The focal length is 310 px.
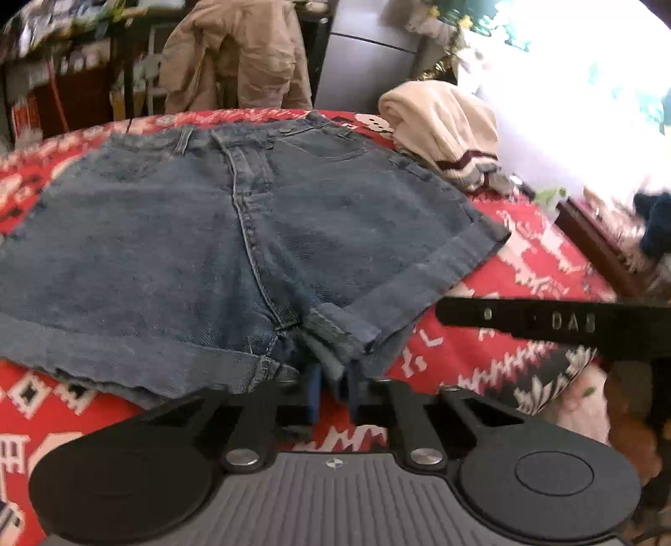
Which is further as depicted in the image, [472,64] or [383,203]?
[472,64]

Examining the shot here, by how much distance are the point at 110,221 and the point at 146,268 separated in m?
0.074

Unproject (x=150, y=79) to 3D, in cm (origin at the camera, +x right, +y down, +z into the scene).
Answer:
(-64.5, -74.0, 76.4)

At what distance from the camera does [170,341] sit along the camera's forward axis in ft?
0.511

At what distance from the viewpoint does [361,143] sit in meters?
0.386

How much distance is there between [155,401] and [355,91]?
5.721 ft

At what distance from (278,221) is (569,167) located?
106.4 cm

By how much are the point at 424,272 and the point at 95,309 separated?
237 mm

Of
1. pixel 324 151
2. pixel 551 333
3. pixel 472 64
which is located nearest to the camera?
pixel 551 333

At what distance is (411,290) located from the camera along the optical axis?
22.0 centimetres

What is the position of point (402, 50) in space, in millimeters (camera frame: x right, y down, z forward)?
(374, -1302, 1296)

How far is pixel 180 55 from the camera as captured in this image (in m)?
0.728

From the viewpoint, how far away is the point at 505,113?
0.972 metres

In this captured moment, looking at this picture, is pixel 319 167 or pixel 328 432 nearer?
pixel 328 432

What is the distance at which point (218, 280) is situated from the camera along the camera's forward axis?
0.189 meters

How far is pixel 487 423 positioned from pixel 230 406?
73mm

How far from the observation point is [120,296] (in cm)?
16.6

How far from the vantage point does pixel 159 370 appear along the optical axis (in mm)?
142

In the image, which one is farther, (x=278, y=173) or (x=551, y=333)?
(x=278, y=173)

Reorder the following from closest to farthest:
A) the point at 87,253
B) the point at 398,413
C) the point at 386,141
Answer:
the point at 398,413, the point at 87,253, the point at 386,141

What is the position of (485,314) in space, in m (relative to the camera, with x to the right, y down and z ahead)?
(0.092, 0.015, 0.173)

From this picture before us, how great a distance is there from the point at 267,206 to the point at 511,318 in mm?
203

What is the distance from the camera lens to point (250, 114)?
1.489 feet
